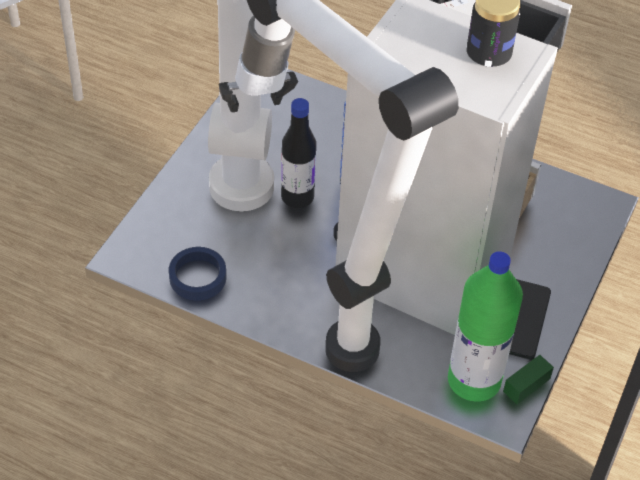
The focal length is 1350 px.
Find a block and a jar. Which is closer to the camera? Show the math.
Block: pixel (528, 379), depth ≈ 214.7 cm
Jar: pixel (493, 31), depth ≈ 185.4 cm
Depths: 185.4 < 214.7
Closer to the camera: jar
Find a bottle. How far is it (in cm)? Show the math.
Location: (485, 330)
Edges: (458, 319), (513, 333)
Size in the image = sqrt((513 - 458)^2 + (333 - 319)^2) = 57 px
True size ≈ 8.5 cm
Distance = focal length * true size / size in the image = 1350 * 8.5 / 57 = 201.3 cm
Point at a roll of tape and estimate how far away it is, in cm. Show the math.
Location: (194, 256)
Edges: (169, 273), (225, 273)
Size in the image = 225 - 169 = 56 px
True size ≈ 9.4 cm
Distance = focal length * true size / size in the image = 1350 * 9.4 / 56 = 226.6 cm
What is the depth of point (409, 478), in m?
3.122
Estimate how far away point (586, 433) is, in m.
3.213
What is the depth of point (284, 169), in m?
2.345
